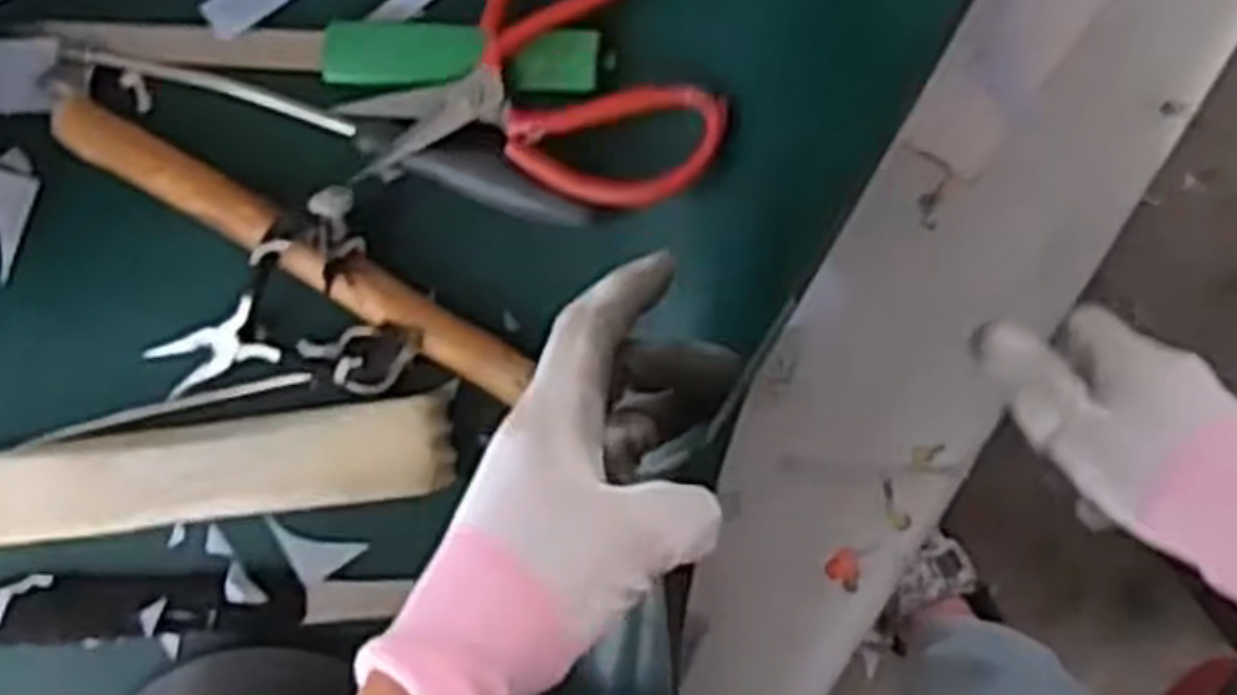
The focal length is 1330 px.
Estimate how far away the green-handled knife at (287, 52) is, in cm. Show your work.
Edges: (62, 48), (602, 59)
Actual size across the line of sight ≈ 22.8 cm
Apparent size = √((602 - 62)² + (59 - 48)²) = 540 px
Distance = focal length × actual size / apparent size = 1330 × 22.8 / 540 = 56.2 cm
